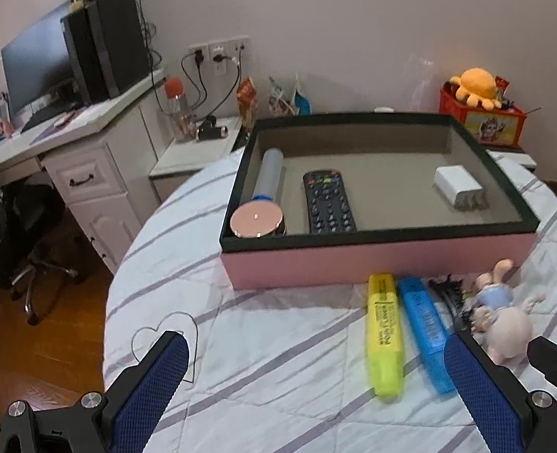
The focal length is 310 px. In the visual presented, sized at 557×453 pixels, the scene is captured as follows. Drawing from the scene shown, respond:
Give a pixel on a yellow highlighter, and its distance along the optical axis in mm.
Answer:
(384, 336), 202 mm

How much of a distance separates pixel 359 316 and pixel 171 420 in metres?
0.166

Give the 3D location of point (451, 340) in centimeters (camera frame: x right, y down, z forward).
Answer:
(6.2, 4.1, 9.4)

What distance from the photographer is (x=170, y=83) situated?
39.15 inches

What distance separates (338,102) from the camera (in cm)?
117.6

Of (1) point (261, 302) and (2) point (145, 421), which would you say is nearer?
(2) point (145, 421)

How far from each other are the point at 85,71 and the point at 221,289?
992 millimetres

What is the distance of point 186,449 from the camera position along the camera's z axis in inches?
6.50

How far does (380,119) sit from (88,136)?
0.816 m

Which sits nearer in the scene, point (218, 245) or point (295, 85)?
point (218, 245)

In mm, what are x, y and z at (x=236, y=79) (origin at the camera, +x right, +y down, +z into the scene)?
(-180, -585, 1137)

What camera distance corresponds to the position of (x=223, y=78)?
3.719 feet

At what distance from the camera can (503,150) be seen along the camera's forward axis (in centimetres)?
94.9

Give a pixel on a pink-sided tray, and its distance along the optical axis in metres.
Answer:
[372, 260], 0.237 metres

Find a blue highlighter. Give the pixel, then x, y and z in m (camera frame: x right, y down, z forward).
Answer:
(424, 333), at (0.105, 0.078, 0.197)

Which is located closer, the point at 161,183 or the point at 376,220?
the point at 376,220

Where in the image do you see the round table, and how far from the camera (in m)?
[271, 442], 0.166 m

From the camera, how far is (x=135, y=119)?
0.930 metres

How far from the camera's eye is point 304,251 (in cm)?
23.4

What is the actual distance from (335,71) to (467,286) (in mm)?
1086

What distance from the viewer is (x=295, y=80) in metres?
1.118
